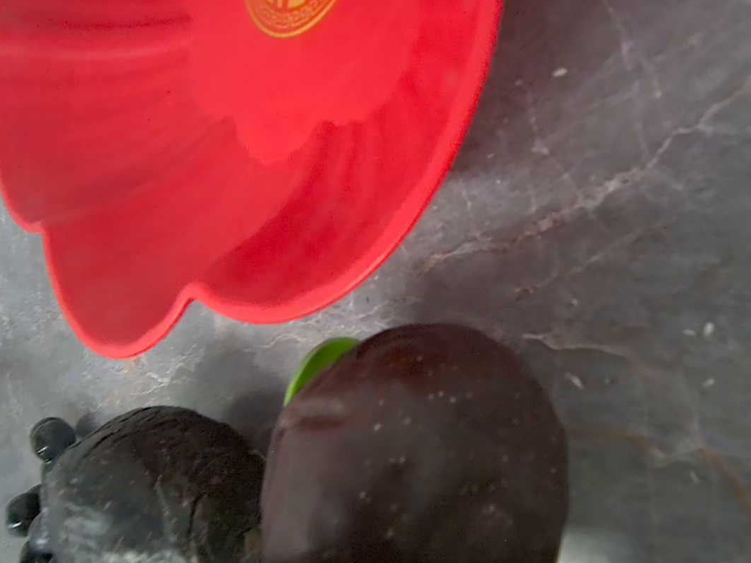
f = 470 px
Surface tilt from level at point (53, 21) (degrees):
51°
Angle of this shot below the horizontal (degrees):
51°
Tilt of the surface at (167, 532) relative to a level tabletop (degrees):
29°
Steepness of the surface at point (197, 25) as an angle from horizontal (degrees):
5°
